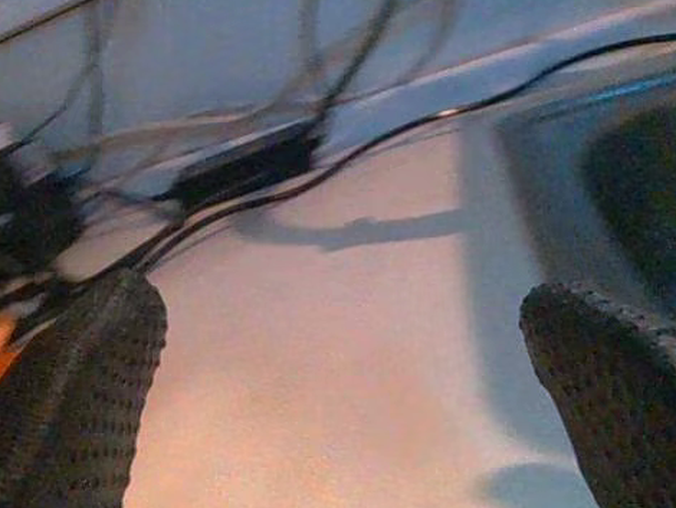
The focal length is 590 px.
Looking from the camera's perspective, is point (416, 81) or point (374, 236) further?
point (416, 81)

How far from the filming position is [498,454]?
176 mm

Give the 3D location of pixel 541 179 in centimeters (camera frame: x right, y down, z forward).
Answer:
(11.7, -4.3, 34.0)

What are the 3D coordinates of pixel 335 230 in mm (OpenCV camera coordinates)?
(-2, -14, 370)

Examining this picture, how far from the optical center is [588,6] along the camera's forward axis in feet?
1.470

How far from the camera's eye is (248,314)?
309 millimetres

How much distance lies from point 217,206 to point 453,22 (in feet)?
0.792

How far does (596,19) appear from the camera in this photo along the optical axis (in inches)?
17.79

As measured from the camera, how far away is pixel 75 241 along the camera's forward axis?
21.50 inches

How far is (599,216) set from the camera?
28.4 cm

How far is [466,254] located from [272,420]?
0.130 m

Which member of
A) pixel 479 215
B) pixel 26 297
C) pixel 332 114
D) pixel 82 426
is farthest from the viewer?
pixel 332 114

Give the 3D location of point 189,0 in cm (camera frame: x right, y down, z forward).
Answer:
(-12.5, -21.1, 47.3)

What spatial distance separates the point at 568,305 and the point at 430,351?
14.5 centimetres

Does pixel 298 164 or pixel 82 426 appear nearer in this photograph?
pixel 82 426

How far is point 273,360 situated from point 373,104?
0.301m

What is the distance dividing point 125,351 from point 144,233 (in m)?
0.434

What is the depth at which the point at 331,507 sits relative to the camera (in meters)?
0.178

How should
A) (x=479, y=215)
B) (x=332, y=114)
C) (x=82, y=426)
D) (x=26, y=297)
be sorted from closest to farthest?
(x=82, y=426) → (x=479, y=215) → (x=26, y=297) → (x=332, y=114)

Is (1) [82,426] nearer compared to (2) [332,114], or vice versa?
(1) [82,426]

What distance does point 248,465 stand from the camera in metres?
0.206

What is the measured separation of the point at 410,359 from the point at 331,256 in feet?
0.395

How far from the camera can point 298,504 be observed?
18.4 centimetres
